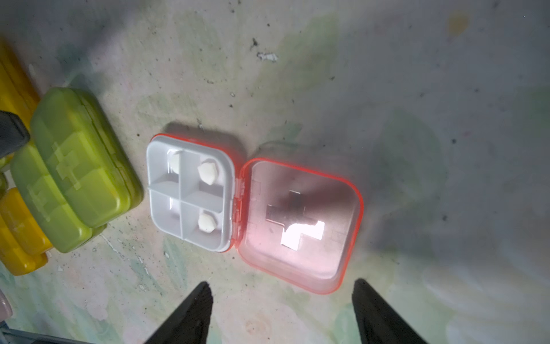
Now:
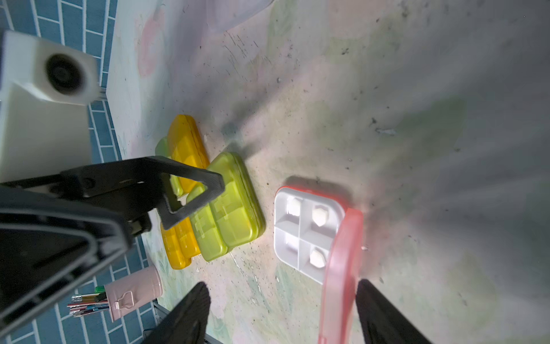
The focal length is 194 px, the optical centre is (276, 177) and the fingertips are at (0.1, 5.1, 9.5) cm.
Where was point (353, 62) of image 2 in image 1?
out of view
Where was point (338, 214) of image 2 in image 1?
[227, 168]
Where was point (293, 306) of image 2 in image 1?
[187, 280]
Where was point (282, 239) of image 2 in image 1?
[163, 205]
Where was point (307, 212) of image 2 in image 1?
[191, 168]
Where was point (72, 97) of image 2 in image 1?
out of view
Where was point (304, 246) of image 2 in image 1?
[189, 209]
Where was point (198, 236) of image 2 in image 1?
[42, 221]
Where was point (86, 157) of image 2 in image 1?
out of view
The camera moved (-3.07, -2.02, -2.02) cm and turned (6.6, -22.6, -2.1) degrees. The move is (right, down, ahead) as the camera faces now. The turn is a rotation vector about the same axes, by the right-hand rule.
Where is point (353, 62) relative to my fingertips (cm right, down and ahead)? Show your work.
In image 1: out of view, so can't triangulate
Estimated depth ≈ 12.9 cm
Right of the camera ≈ 5.1 cm
Down from the camera ≈ -7.1 cm
From the fingertips = (right, down, depth) − fingertips = (5.1, -7.1, 12.9) − (0.1, 5.1, 9.5) = (5.0, -12.2, 3.4) cm
Between the fingers? no
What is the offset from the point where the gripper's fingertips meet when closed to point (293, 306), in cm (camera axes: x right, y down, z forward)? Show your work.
In image 1: (187, 280)
Lens distortion: small
With the camera's turn undone = (187, 280) rotated by (-6.6, 22.6, 2.1) degrees = (262, 297)
Disparity in x = 262 − 293 = -31 px
Pixels from centre = 262 − 276 = -14 px
Depth = (focal length × move right − pixels from centre × move ahead) ÷ disparity = (194 × (-3.07) − (-14) × (-2.02)) ÷ (-31) = (-595.58 − 28.28) ÷ (-31) = -623.86 ÷ (-31) = 20.1 cm
Right of the camera ≈ 1.7 cm
Down from the camera ≈ 12.5 cm
From the fingertips = (right, down, depth) − fingertips = (1.7, 12.5, 20.1) − (0.1, 5.1, 9.5) = (1.6, 7.4, 10.6) cm
Between the fingers? no
